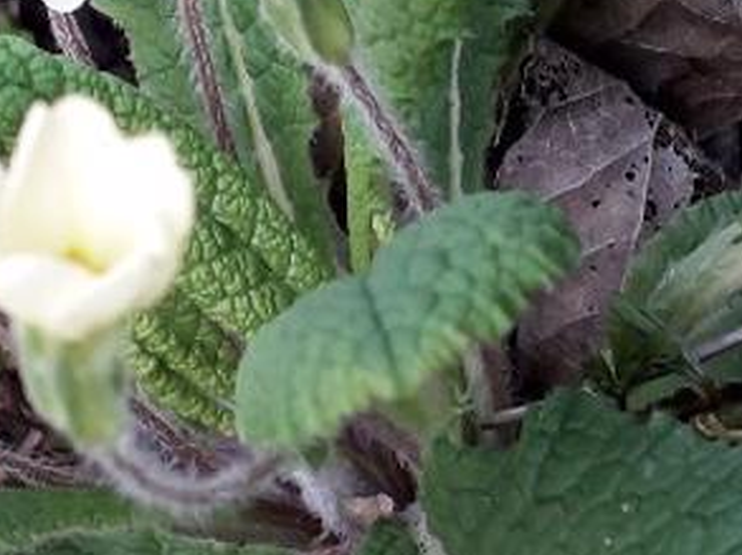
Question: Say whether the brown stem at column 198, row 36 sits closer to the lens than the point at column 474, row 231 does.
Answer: no

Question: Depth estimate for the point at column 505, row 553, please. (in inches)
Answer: 7.9in

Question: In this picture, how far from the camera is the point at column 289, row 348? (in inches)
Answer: 7.2in

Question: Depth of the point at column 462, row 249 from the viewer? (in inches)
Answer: 7.2in

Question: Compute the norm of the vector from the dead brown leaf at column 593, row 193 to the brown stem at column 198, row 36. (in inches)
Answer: 1.4in

